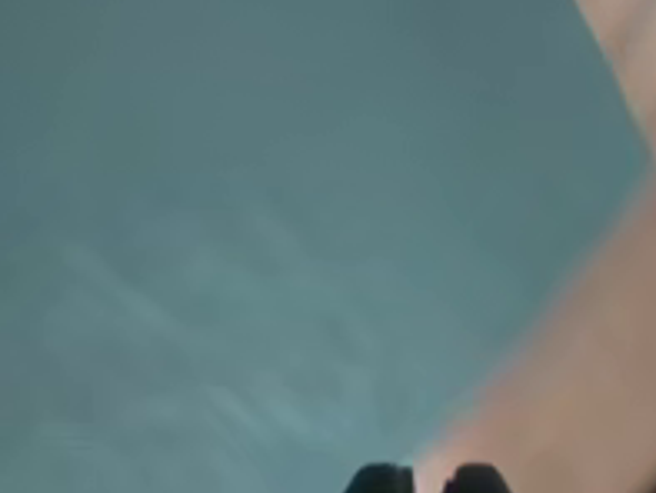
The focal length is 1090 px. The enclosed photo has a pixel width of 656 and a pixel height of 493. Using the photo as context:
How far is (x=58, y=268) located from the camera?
185mm

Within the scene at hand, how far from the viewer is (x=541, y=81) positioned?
0.763ft

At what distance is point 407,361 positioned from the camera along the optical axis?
0.235m

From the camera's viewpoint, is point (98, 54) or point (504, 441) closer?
point (98, 54)

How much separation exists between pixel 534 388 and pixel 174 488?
20.0 centimetres

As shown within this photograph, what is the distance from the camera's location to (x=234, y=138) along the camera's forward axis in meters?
0.195

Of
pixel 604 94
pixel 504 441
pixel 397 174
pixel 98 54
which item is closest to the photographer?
pixel 98 54

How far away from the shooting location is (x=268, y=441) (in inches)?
8.69

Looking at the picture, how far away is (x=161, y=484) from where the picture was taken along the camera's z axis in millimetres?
210

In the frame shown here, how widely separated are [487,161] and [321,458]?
2.79 inches

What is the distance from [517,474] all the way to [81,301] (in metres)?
0.243

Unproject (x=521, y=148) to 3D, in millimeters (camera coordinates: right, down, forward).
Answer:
(43, -22, 235)

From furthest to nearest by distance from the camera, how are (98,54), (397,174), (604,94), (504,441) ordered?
1. (504,441)
2. (604,94)
3. (397,174)
4. (98,54)

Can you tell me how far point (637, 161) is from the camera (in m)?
0.258

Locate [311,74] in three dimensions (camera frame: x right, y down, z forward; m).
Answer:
(-0.003, -0.032, 0.199)

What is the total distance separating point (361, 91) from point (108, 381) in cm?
7.0

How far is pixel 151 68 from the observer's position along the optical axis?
18.2 cm

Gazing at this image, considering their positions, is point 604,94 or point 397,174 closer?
point 397,174

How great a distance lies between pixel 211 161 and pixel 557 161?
8.8 centimetres

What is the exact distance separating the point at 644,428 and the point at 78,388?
29.3 cm

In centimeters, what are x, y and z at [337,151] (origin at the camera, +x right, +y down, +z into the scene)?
(0.2, -1.8, 20.8)

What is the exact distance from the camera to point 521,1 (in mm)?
222
